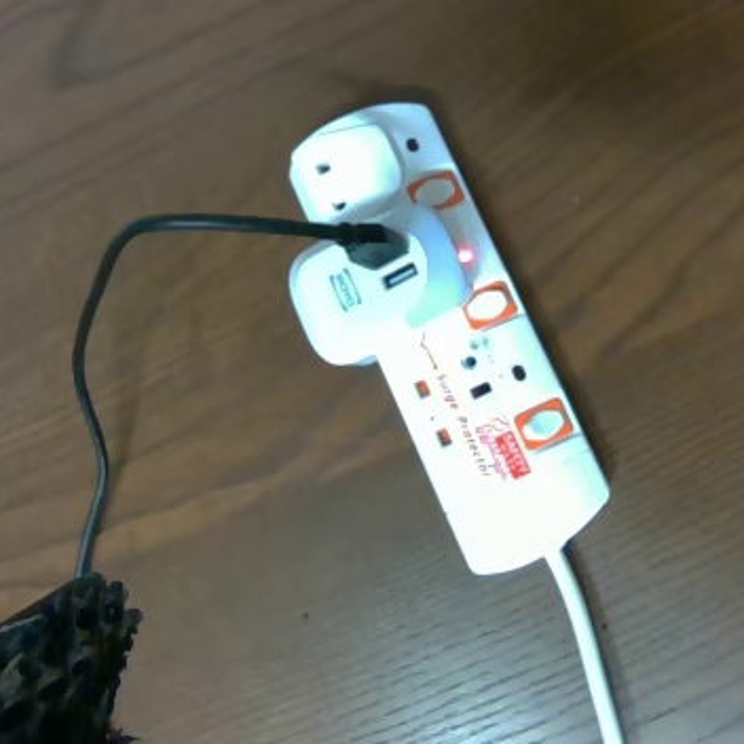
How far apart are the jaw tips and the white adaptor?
Around 175 mm to the white adaptor.
